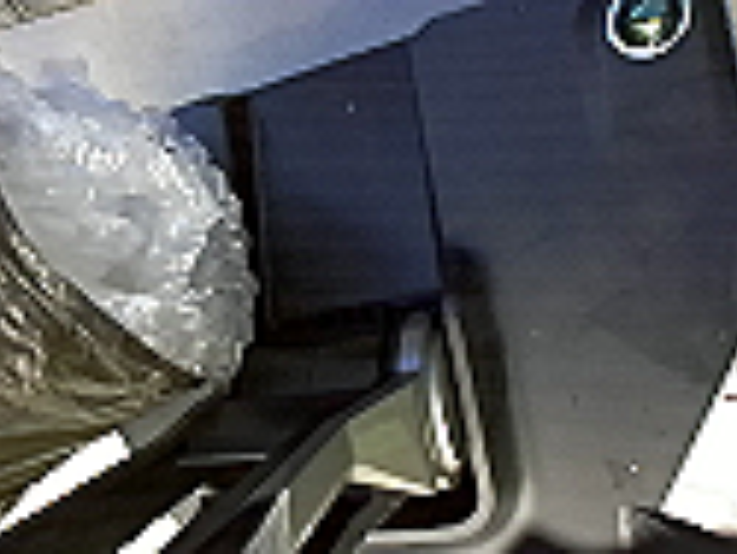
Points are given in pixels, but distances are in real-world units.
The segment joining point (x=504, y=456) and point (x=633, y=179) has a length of 226 mm.
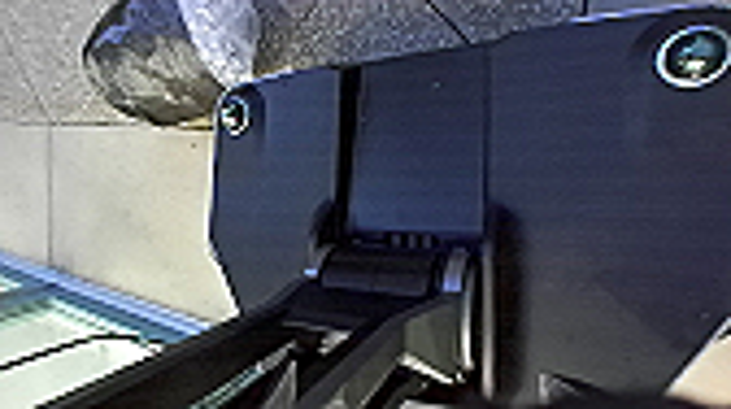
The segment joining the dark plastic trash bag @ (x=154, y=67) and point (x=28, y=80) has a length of 1007 mm.
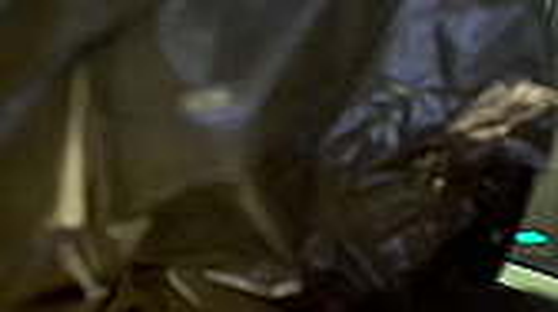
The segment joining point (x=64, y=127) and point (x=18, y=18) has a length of 43 mm.
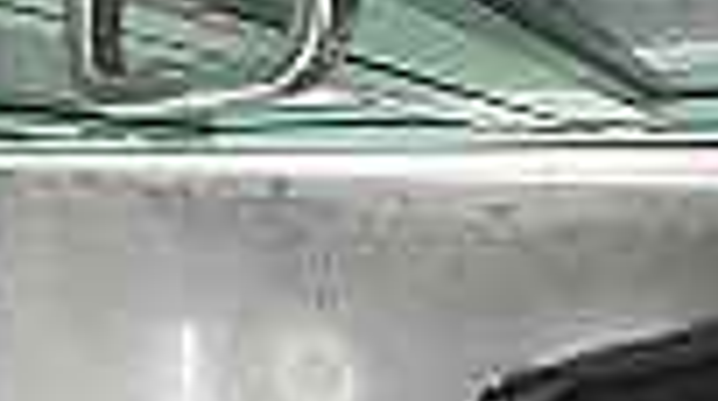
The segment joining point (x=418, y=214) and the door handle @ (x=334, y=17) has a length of 1169 mm.
